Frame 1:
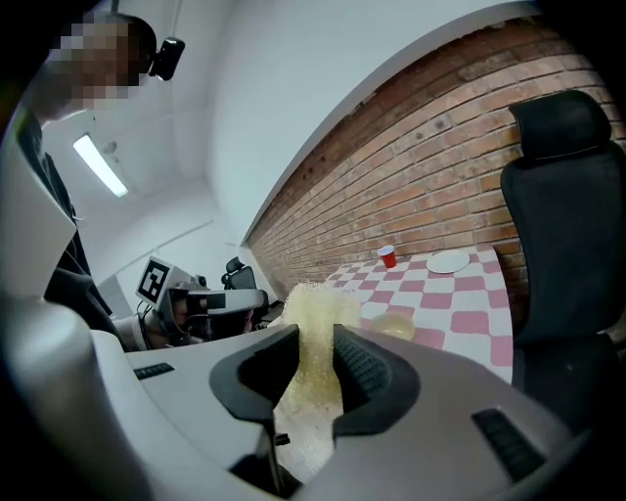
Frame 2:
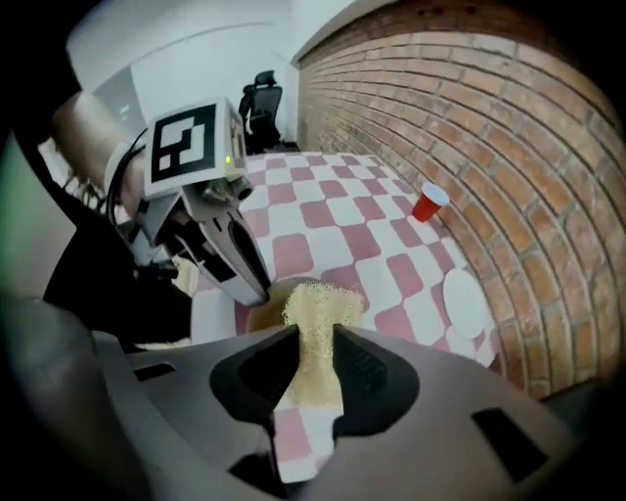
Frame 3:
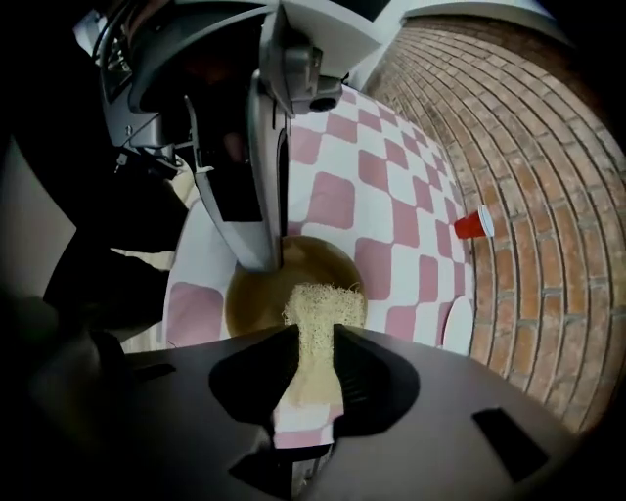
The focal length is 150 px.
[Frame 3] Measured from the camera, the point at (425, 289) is 9 inches away.
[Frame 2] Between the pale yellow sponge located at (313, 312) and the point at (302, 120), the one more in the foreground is the pale yellow sponge located at (313, 312).
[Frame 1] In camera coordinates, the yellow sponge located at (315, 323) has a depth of 5 inches.
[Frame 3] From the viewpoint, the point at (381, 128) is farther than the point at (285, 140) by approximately 8 inches.
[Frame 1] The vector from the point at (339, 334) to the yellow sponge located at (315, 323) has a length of 1 inch.
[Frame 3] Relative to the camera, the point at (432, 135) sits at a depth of 18 inches.
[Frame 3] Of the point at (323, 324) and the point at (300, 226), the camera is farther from the point at (300, 226).
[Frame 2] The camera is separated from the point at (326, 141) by 42 inches.
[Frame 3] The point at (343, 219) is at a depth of 8 inches.
